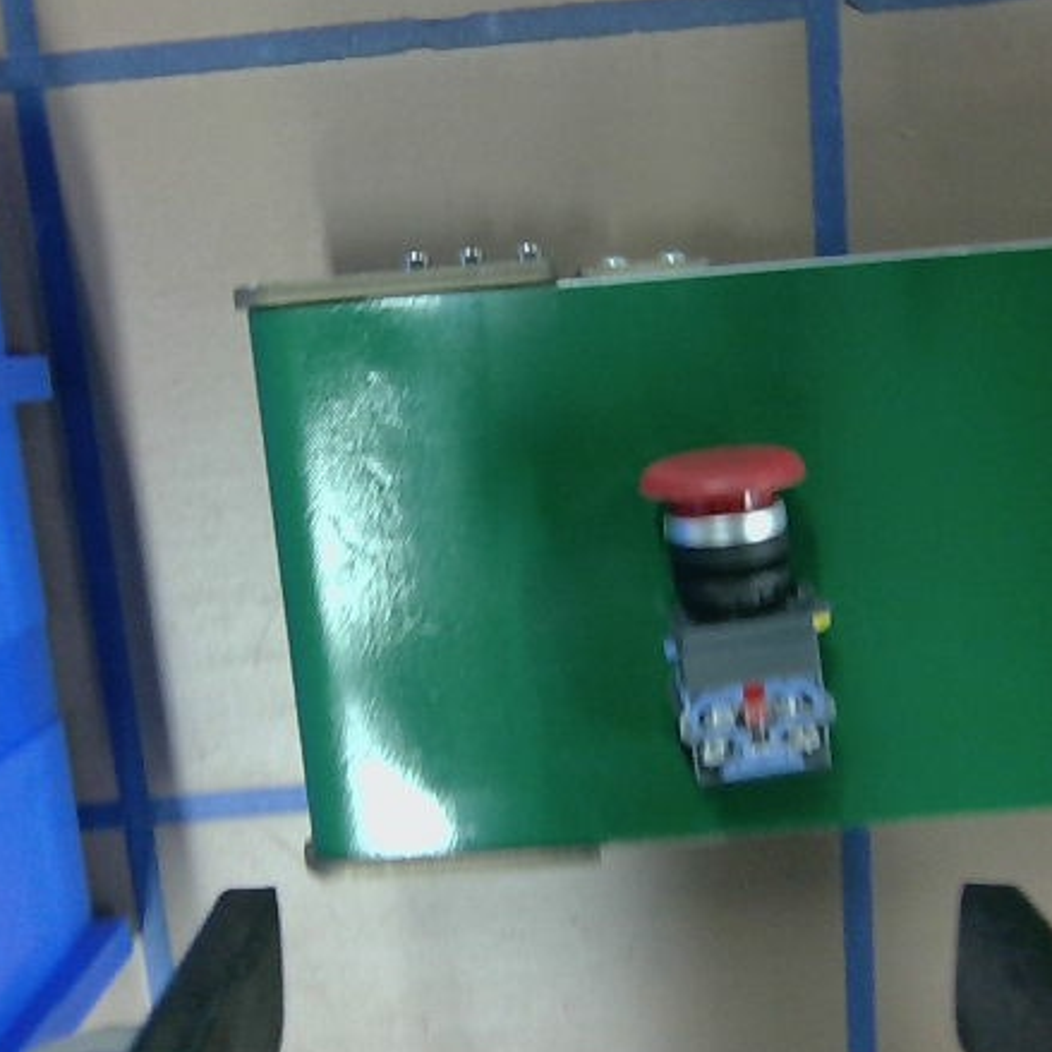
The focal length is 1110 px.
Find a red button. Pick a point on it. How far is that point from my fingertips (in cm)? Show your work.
Where the fingertips would meet: pixel (629, 908), depth ≈ 16.0 cm
Red button: pixel (724, 480), depth ≈ 27.0 cm
Ahead = object depth - fingertip depth = 27.0 - 16.0 = 11.0 cm
Right of the fingertips ≈ 3.2 cm
Down from the fingertips ≈ -6.5 cm
Straight-line distance = sqrt(ahead^2 + right^2 + down^2) = sqrt(11.0^2 + 3.2^2 + (-6.5)^2) = 13.2 cm
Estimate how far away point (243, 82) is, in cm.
33.5
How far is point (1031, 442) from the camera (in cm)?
28.1
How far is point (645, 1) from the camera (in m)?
0.329
